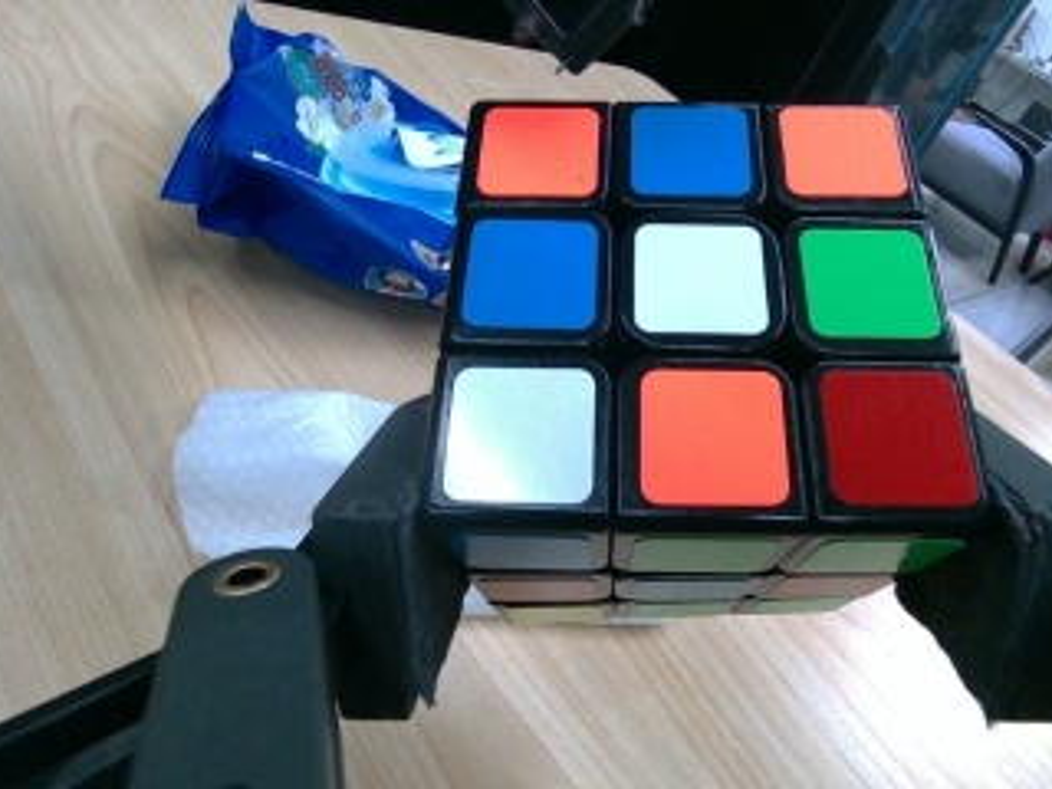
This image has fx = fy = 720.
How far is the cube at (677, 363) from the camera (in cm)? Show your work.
Real span ≈ 5.6 cm
Edge pixels: (442, 363), (958, 363)
Span in pixels = 958 - 442 = 516 px
Depth = focal length * real span / span in pixels = 720 * 5.6 / 516 = 7.8 cm
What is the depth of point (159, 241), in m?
0.24
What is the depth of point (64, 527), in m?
0.16
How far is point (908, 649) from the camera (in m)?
0.24
